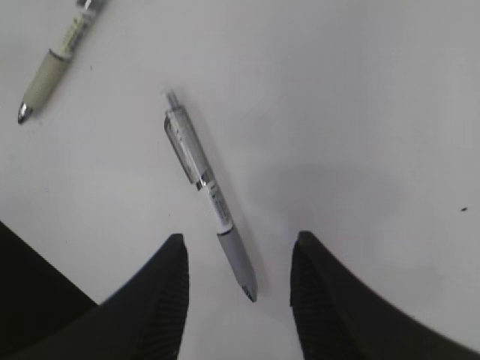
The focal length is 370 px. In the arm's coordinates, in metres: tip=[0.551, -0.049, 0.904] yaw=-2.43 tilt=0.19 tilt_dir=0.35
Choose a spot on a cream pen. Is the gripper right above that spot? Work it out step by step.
Cream pen: at (56, 64)
Going straight down, the gripper lands at: (265, 145)
Offset right in the image ≈ -0.128 m
Offset up in the image ≈ 0.044 m
Image right, in the arm's axes = (cos(yaw), sin(yaw)) = (cos(-2.43), sin(-2.43)) = (-0.757, -0.653)
Image up, in the arm's axes = (-sin(yaw), cos(yaw)) = (0.653, -0.757)
Move = offset right × image right + offset up × image up = -0.128 × (-0.757, -0.653) + 0.044 × (0.653, -0.757) = (0.126, 0.050) m
New position = tip + move = (0.551, -0.049) + (0.126, 0.050) = (0.677, 0.001) m
Distance to move = √(0.126² + 0.050²) = 0.136 m
Lined up (within 0.02 m)? 0.136 ≥ 0.02, so no
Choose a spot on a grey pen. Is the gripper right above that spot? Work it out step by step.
Grey pen: at (202, 173)
Going straight down, the gripper lands at: (265, 145)
Offset right in the image ≈ -0.039 m
Offset up in the image ≈ -0.019 m
Image right, in the arm's axes = (cos(yaw), sin(yaw)) = (cos(-2.43), sin(-2.43)) = (-0.757, -0.653)
Image up, in the arm's axes = (-sin(yaw), cos(yaw)) = (0.653, -0.757)
Move = offset right × image right + offset up × image up = -0.039 × (-0.757, -0.653) + (-0.019) × (0.653, -0.757) = (0.017, 0.040) m
New position = tip + move = (0.551, -0.049) + (0.017, 0.040) = (0.568, -0.009) m
Distance to move = √(0.017² + 0.040²) = 0.043 m
Lined up (within 0.02 m)? 0.043 ≥ 0.02, so no
